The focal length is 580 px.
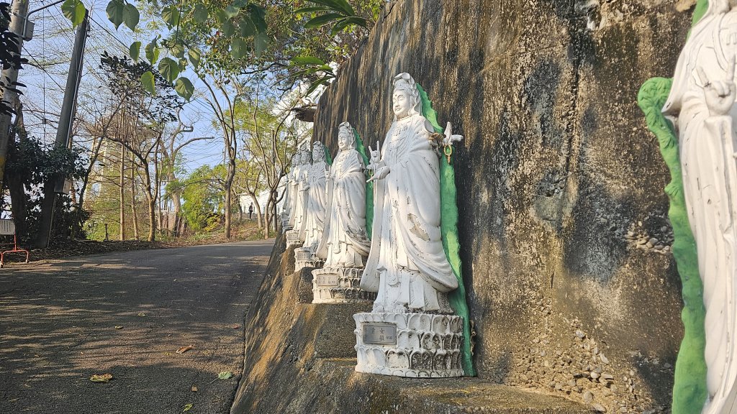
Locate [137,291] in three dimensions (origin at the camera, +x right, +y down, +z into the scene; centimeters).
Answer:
(-350, 128, 879)

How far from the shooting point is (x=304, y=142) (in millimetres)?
9961

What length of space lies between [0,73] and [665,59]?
34.3 feet

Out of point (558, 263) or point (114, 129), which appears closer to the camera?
point (558, 263)

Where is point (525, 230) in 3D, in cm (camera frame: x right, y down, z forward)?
(86, 13, 318)

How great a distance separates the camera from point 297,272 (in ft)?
21.3

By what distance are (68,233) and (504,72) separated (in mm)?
13484

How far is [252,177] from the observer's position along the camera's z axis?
87.5ft

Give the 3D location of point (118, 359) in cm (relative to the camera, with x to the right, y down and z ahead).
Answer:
(-266, 162, 617)

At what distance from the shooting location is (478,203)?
11.8ft

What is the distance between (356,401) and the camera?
3.17m

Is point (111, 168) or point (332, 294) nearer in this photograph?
point (332, 294)

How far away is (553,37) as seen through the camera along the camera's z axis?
3.17 metres

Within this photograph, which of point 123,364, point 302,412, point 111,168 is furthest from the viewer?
point 111,168

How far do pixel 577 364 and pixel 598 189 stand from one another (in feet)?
2.77

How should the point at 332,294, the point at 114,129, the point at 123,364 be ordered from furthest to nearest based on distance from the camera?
the point at 114,129, the point at 123,364, the point at 332,294

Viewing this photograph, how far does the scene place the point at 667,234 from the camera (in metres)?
2.40

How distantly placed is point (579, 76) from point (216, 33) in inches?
423

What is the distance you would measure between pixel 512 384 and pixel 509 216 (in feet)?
3.04

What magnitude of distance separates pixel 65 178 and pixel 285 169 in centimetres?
927

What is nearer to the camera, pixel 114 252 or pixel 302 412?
pixel 302 412

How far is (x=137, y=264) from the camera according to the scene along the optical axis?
36.6 feet

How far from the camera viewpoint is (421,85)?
4543mm
